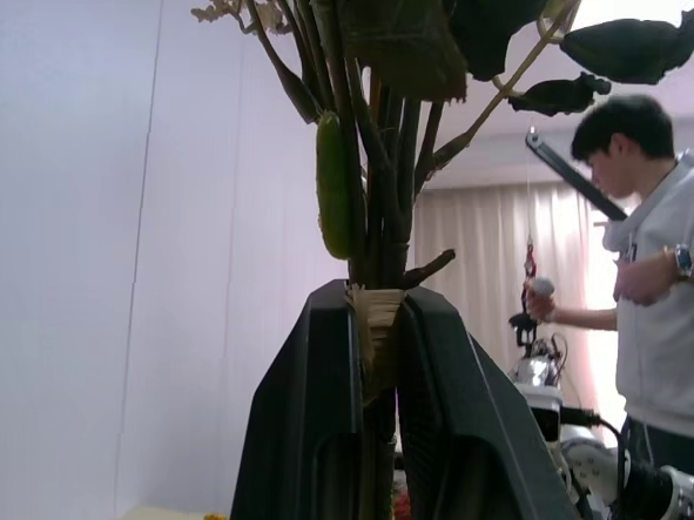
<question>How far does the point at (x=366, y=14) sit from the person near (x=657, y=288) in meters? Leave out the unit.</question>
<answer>1.097</answer>
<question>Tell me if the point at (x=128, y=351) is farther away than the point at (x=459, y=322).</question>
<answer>Yes.</answer>
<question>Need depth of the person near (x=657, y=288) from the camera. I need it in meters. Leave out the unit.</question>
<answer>0.964</answer>
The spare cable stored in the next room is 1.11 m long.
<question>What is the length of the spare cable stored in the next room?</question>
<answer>The spare cable is 1.11 m long.</answer>
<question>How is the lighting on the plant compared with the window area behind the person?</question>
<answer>The plant is rather dark, while the window area behind the person is very bright.</answer>
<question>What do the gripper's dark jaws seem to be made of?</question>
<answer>They seem to be made of black plastic.</answer>
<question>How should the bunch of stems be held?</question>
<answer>Gently but firmly, around the wrapped part.</answer>
